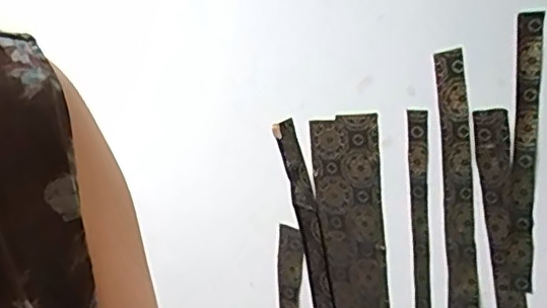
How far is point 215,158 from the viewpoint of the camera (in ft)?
3.60

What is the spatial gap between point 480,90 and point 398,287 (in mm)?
340

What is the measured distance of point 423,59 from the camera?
88.9 centimetres

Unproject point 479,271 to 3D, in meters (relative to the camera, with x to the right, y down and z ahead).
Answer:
(0.312, 0.177, 0.907)

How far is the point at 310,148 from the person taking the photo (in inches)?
39.35

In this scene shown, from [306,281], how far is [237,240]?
0.15m

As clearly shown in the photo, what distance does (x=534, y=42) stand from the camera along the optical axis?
824mm

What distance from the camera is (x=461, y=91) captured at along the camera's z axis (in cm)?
88.7

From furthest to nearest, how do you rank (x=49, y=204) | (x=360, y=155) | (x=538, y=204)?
(x=360, y=155)
(x=538, y=204)
(x=49, y=204)

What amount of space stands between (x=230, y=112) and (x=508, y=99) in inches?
18.21

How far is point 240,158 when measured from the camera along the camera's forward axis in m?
1.07

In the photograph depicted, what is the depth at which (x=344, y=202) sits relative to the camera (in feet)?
3.25

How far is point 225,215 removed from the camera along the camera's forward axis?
111.0 centimetres

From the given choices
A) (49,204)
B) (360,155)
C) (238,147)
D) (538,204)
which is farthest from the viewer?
(238,147)

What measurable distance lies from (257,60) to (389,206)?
1.076 ft

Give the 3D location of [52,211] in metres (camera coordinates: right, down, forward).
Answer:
(-0.087, 0.022, 0.233)

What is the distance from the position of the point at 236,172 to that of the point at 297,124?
0.16 m

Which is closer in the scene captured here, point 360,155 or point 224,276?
point 360,155

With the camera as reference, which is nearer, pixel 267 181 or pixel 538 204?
pixel 538 204

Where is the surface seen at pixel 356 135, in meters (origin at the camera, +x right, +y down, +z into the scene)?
(0.133, -0.030, 0.956)

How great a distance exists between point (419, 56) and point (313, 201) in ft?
0.97

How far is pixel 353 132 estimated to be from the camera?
960mm

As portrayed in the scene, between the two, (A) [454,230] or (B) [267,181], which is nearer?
(A) [454,230]
